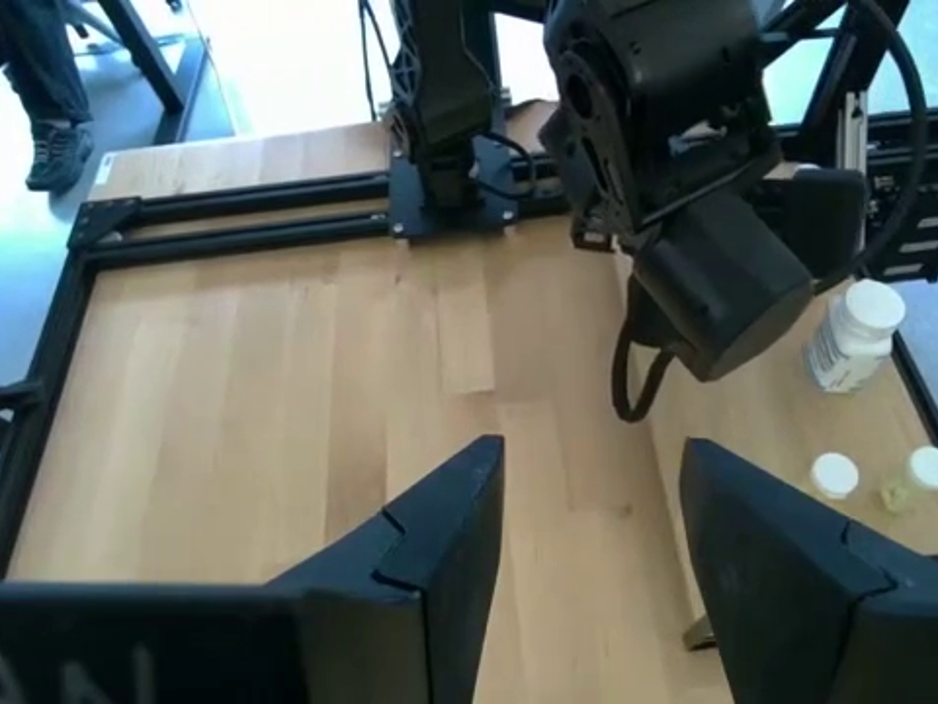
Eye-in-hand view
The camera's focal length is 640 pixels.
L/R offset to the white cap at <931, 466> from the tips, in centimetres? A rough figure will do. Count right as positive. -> +23
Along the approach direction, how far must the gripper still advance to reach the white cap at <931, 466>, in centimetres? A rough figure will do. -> 25
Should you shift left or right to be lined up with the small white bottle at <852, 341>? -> right
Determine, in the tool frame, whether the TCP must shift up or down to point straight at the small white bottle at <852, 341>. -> down
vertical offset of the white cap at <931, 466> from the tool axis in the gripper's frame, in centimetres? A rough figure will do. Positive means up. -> -14
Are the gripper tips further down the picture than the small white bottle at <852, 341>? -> yes
